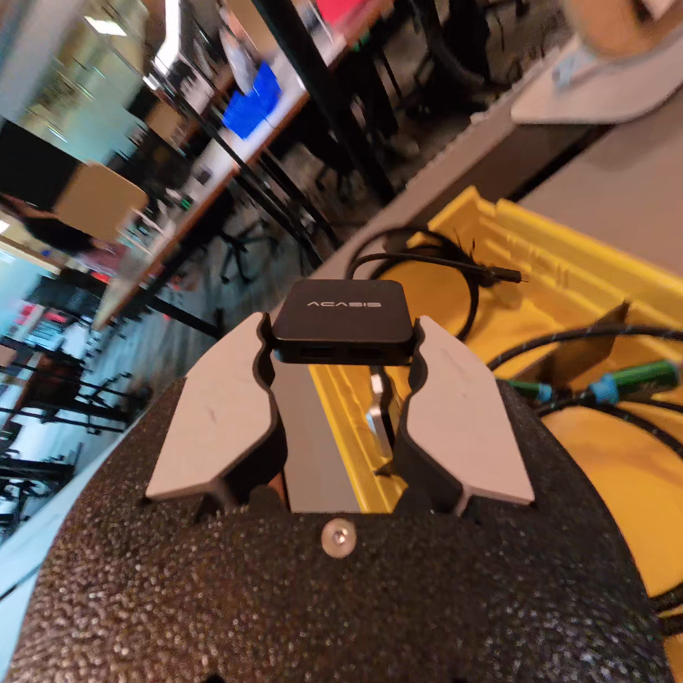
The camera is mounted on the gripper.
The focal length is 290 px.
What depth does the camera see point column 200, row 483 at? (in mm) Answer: Around 61 mm.
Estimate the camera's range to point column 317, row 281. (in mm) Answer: Around 146 mm.
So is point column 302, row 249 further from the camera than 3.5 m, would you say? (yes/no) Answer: No.
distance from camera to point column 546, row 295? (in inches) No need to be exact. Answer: Around 10 in.
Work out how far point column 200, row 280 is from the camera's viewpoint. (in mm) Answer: Around 3082 mm.
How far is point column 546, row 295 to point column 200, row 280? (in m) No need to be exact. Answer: Around 3.36 m.
